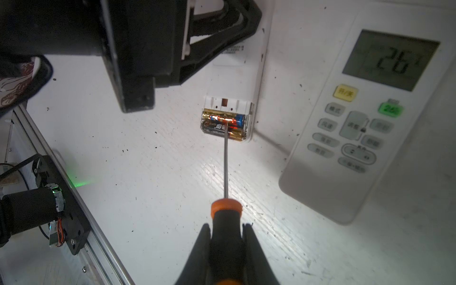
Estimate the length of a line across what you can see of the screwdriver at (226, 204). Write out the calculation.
Real span ≈ 1.7 cm
Edges: (212, 204), (241, 205)
Span in pixels = √((241 - 212)² + (205 - 204)²) = 29 px
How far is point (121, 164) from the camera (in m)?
0.24
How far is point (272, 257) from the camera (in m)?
0.15
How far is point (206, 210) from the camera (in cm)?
17.6
